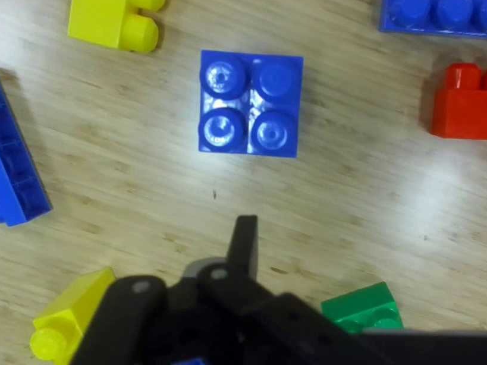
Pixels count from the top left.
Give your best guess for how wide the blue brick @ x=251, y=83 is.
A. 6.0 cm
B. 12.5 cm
A
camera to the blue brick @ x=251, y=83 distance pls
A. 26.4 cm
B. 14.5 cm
A
